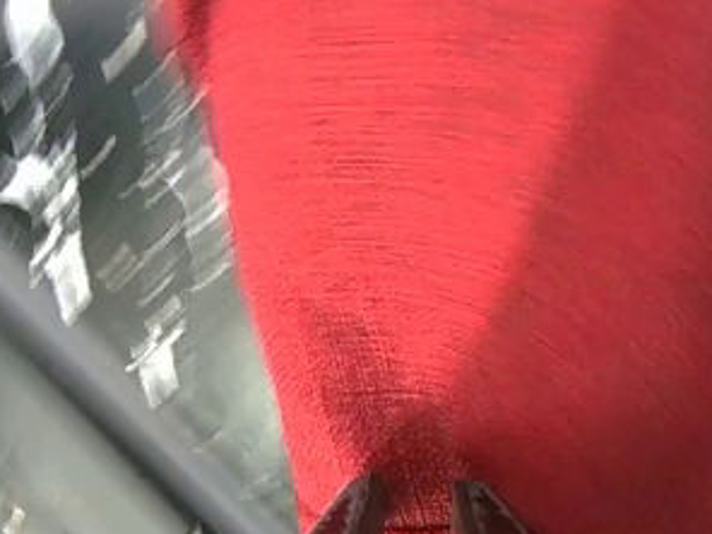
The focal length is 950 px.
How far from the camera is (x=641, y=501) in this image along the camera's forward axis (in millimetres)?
120

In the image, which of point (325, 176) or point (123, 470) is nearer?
point (325, 176)

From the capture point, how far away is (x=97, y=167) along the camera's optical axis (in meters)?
0.21

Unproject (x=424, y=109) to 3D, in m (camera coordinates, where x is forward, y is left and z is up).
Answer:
(0.128, -0.009, 0.021)

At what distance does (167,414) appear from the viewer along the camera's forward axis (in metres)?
0.23

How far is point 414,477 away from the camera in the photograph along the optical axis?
144 millimetres

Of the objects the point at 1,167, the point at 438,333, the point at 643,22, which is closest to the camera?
the point at 643,22

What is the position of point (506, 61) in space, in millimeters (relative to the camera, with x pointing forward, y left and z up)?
(118, -19, 25)

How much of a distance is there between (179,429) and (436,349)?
4.44 inches

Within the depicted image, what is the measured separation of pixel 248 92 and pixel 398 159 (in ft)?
0.10

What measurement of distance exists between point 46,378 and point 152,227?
9.4 cm

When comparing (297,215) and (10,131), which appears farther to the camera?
(10,131)

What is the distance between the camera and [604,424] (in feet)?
0.40

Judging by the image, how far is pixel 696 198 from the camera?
0.11 m

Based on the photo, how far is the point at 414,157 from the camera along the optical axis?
131mm

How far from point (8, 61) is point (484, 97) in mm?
137

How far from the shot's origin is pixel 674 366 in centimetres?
11.3

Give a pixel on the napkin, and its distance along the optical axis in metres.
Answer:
[535, 150], 0.119 metres
